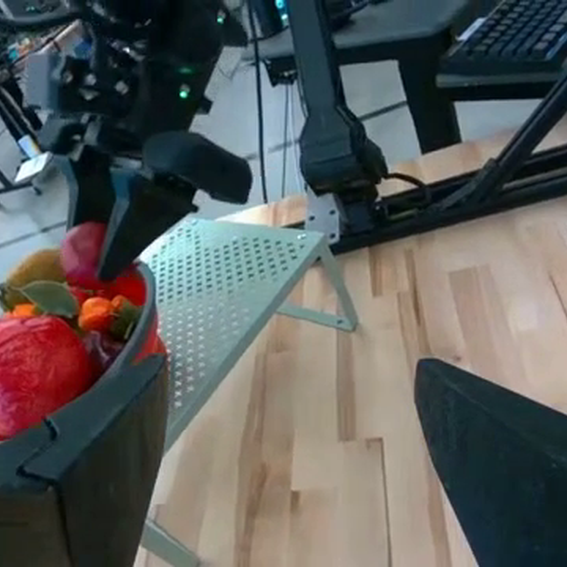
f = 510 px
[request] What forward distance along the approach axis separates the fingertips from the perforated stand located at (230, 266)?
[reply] Roughly 40.3 centimeters.
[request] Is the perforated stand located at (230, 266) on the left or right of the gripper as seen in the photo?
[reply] Pretty sure it's left.
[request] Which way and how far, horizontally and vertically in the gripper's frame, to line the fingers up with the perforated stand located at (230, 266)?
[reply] Shift 2.8 centimeters left and 10.3 centimeters down.
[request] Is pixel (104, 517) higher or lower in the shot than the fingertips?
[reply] In the shot, pixel (104, 517) appears lower than the fingertips.
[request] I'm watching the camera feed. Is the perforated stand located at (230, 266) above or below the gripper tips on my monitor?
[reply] In the 2D image, the perforated stand located at (230, 266) is above the gripper tips.
